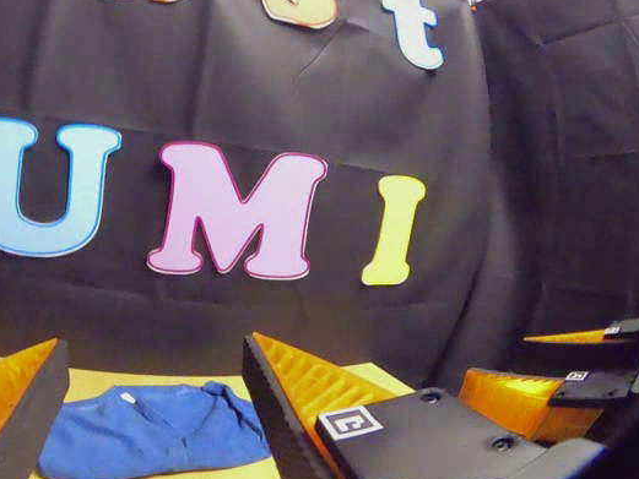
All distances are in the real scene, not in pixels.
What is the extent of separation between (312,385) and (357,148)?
0.851m

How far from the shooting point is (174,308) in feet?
2.613

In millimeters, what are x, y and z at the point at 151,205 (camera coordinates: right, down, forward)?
(-335, -75, 730)

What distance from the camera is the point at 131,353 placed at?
0.782 meters

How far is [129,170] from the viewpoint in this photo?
69.5 centimetres

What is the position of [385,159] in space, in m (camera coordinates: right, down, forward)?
(0.172, -0.210, 0.954)

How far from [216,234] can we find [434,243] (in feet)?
2.056

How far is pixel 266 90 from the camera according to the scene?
78.1 cm

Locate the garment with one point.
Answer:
[153,431]

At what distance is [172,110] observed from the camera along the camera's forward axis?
71.3 centimetres

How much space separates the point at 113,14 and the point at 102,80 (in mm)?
186

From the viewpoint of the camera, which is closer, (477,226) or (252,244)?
(252,244)

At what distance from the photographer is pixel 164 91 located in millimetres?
699

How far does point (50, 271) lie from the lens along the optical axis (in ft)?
2.168

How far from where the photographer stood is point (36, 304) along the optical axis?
66.3cm

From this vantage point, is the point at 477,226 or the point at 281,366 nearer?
the point at 281,366

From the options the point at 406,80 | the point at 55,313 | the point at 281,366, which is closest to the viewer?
the point at 281,366

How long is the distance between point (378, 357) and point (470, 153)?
27.04 inches
